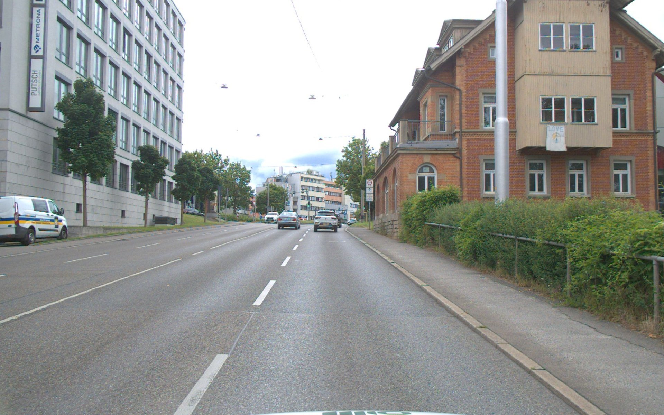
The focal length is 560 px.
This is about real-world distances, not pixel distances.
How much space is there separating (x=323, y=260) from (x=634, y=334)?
11.1 metres

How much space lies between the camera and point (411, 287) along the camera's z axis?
36.9ft

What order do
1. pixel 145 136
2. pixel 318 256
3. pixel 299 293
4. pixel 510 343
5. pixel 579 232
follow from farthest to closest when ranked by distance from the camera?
pixel 145 136
pixel 318 256
pixel 299 293
pixel 579 232
pixel 510 343

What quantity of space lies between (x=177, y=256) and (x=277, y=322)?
35.0 feet

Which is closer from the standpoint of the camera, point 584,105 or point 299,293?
point 299,293

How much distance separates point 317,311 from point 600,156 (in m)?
25.3

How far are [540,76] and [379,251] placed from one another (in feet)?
44.2

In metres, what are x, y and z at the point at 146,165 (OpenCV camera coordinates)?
(-14.46, -2.81, 42.36)

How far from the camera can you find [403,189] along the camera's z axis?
28587 mm

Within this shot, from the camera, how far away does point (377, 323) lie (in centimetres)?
773

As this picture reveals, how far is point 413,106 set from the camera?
38708 millimetres

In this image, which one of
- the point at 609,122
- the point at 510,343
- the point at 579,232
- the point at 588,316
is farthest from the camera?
the point at 609,122

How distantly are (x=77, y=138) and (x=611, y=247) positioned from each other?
30125 mm

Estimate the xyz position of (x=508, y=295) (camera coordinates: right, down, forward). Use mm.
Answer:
(3029, 1542, 9863)

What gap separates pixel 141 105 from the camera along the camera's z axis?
48785 millimetres

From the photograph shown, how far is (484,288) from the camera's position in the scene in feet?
35.5

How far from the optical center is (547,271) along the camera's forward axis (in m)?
10.4

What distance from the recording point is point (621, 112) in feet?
96.3

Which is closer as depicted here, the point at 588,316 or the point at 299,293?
the point at 588,316

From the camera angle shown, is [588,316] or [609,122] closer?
[588,316]

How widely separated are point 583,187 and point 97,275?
24.6 metres

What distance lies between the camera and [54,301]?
889 cm

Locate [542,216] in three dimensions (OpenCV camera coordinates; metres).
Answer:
(3.94, 0.23, 10.76)
